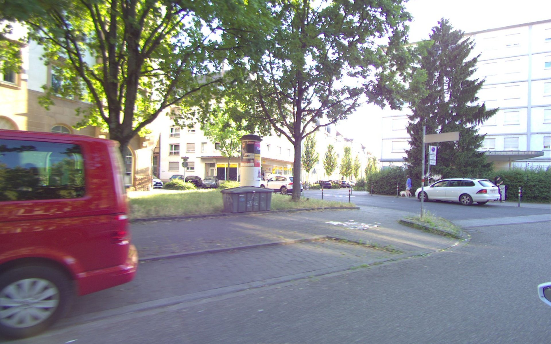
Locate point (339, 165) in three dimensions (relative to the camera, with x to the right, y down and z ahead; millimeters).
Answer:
(14758, -2048, 67613)

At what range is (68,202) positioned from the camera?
285cm

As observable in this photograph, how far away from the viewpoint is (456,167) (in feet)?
70.5

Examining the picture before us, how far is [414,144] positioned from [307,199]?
16.7 metres

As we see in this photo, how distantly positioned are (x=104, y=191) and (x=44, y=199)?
0.50 m

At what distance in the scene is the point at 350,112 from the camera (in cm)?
1532

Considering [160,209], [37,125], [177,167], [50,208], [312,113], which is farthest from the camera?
[177,167]

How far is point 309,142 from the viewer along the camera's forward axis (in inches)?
1701

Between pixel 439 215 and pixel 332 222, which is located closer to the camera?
pixel 332 222

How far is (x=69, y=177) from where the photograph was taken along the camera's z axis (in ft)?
9.37

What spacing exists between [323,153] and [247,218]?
5953cm

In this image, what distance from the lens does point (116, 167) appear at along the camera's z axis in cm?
324

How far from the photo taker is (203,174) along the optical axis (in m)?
41.7

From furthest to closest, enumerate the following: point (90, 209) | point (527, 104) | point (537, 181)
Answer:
point (527, 104), point (537, 181), point (90, 209)

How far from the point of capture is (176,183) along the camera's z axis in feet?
88.4

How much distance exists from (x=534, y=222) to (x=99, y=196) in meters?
13.2

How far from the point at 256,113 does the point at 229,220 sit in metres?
7.85

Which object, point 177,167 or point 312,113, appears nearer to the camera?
point 312,113

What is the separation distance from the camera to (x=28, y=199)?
2.69 m

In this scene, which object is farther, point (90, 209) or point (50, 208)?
point (90, 209)

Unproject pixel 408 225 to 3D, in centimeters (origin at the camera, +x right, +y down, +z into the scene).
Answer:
(395, 150, 853)

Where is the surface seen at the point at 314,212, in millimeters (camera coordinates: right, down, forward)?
(1394, 1371, 10586)

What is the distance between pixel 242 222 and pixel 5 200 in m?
5.88
